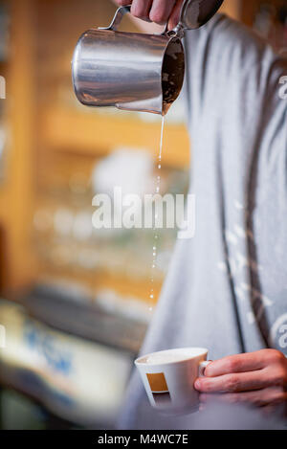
Measured from the camera, the white espresso cup is 74.5 cm away.
A straight line from the metal jug handle at pixel x=128, y=10 to the white espresso cup at pixel x=173, y=378 would be 37.7 cm long.
The distance between the lens and the metal jug handle at pixel x=128, y=10 is 78.2 cm.
The distance between the lens and the spot at x=264, y=247 is 85.6 cm.
From where the picture was taken, the spot at x=227, y=378 is about 77.4 cm away.
The spot at x=217, y=33 sits 88.9 cm from the camera.
The distance from the camera to the spot at x=260, y=304 is 85.9 cm.
